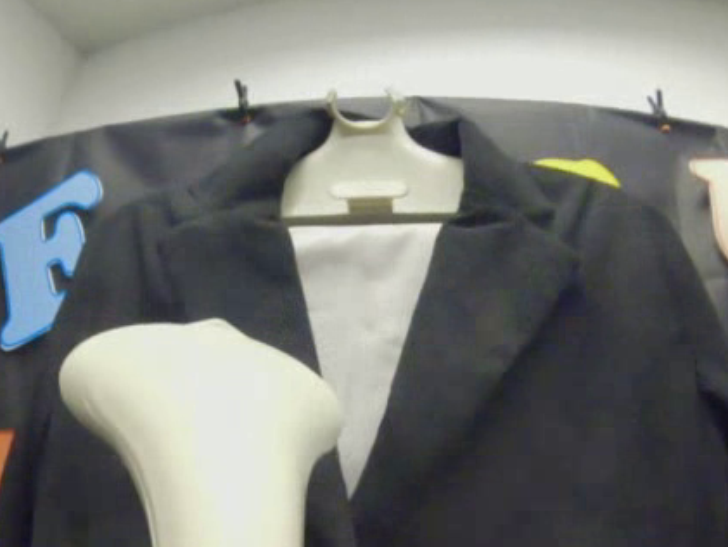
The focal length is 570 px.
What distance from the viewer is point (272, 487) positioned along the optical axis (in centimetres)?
12.3

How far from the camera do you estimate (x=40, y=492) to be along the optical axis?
0.751 feet

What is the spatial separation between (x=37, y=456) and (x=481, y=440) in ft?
0.751

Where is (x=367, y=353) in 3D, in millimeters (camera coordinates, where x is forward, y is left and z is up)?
(277, -2, -45)

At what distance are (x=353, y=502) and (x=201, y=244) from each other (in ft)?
0.581

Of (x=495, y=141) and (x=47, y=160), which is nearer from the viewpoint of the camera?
(x=495, y=141)

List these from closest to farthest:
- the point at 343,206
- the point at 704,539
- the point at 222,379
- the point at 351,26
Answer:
the point at 222,379 < the point at 704,539 < the point at 343,206 < the point at 351,26

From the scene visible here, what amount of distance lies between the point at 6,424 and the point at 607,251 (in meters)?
0.877

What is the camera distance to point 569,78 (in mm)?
1133

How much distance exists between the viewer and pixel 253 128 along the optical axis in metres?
1.045

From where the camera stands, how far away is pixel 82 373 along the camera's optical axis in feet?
0.454

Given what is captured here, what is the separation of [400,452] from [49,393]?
0.642 ft

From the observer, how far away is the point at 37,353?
2.616 feet

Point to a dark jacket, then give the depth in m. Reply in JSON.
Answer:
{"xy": [538, 456], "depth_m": 0.236}

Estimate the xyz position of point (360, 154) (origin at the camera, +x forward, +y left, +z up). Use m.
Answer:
(0.391, -0.001, 0.095)

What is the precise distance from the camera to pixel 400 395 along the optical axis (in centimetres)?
23.9

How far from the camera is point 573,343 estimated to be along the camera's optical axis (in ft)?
0.885

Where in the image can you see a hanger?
(370, 175)
